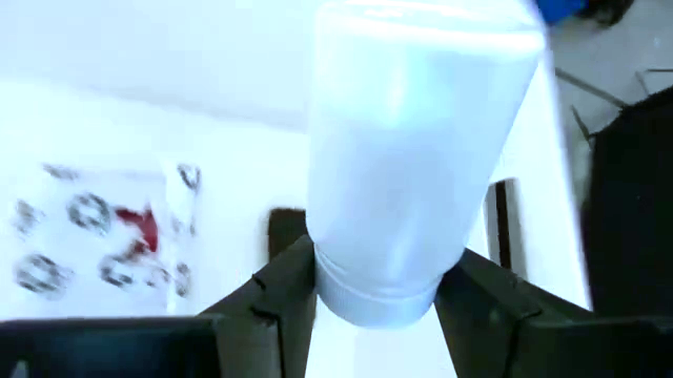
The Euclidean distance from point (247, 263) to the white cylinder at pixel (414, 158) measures 26.9 centimeters.
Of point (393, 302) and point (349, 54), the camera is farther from point (393, 302).
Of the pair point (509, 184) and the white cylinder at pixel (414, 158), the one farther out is point (509, 184).
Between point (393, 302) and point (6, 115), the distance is 33.7 centimeters.
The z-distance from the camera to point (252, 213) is 31.9 centimeters.
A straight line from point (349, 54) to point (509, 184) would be 17.0 centimeters long.
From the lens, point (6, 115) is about 26.3 centimeters away.
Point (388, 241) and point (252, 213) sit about 26.1 centimeters from each other.
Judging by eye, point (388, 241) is 7.5 centimeters from the camera.
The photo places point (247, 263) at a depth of 30.6 centimeters.
